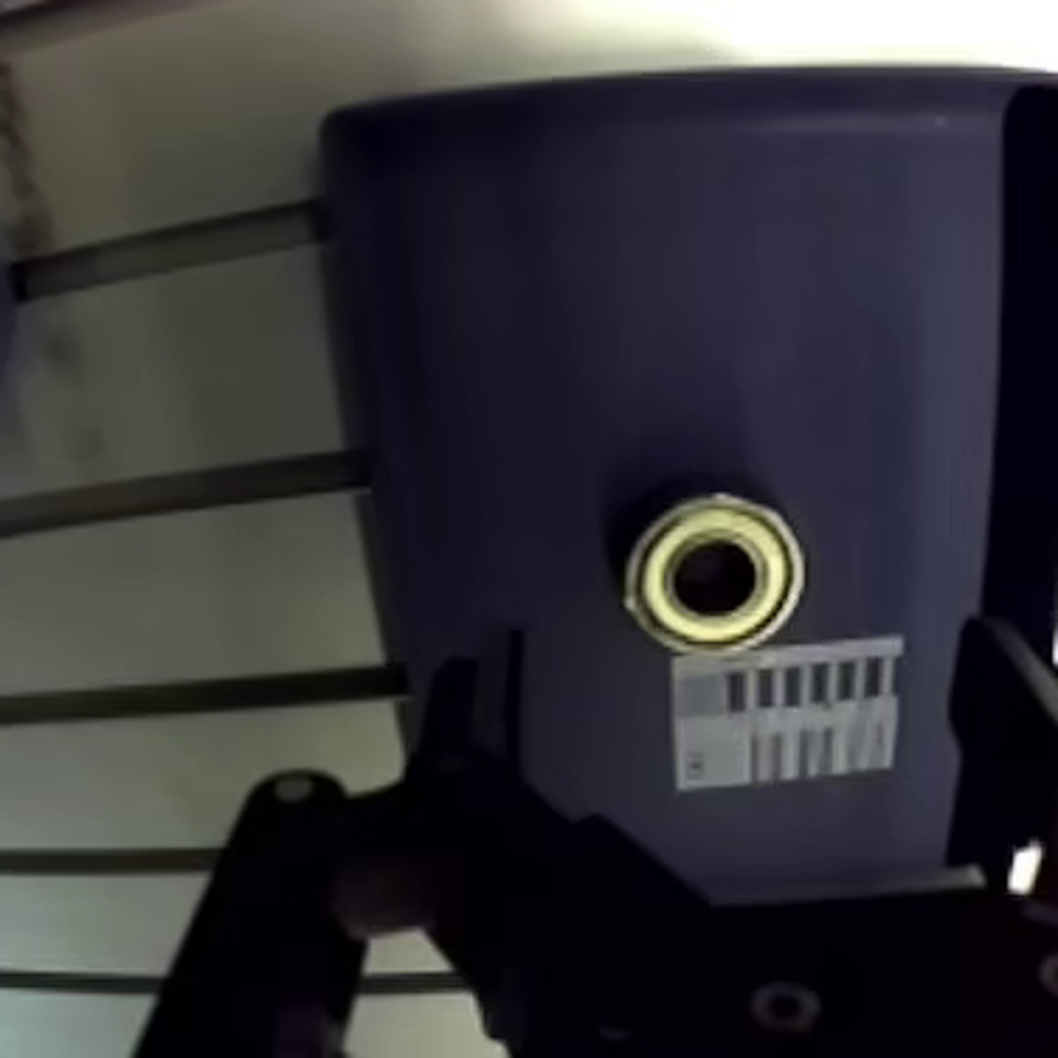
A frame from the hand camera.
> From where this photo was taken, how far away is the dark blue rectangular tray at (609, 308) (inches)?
7.6 in
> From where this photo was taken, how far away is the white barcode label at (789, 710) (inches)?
9.0 in
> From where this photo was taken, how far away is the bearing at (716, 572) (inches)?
8.3 in
